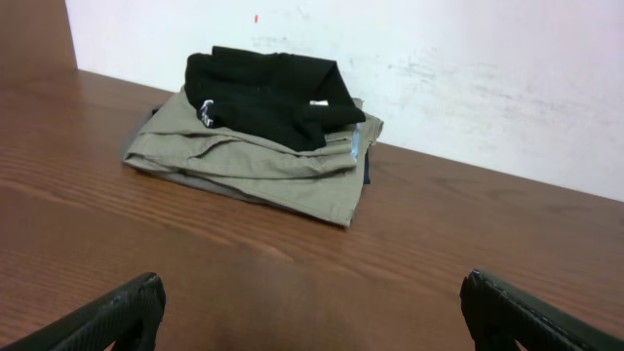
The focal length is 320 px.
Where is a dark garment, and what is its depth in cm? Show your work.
Pixel: (258, 88)
Edges: (184, 87), (362, 112)
Size in the image = sqrt((362 - 184)^2 + (112 - 87)^2) = 180 px
Real size: about 24.0 cm
Distance = focal length * real size / size in the image = 320 * 24.0 / 180 = 42.7 cm
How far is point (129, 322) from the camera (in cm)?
7.7
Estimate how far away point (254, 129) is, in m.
0.37
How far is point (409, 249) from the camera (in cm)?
37.0
